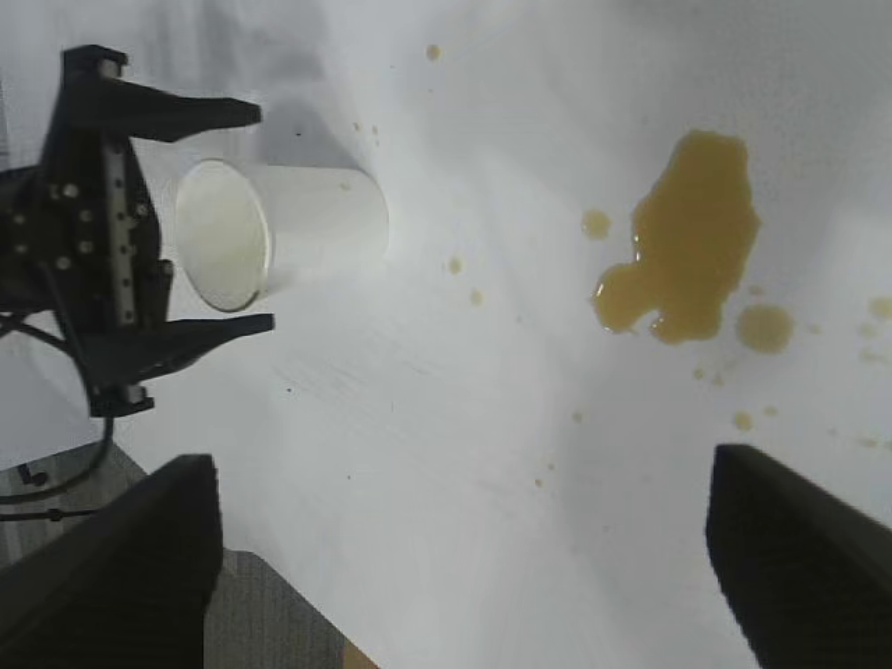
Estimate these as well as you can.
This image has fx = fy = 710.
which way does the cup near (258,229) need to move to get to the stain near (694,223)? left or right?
Right
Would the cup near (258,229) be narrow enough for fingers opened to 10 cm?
Yes
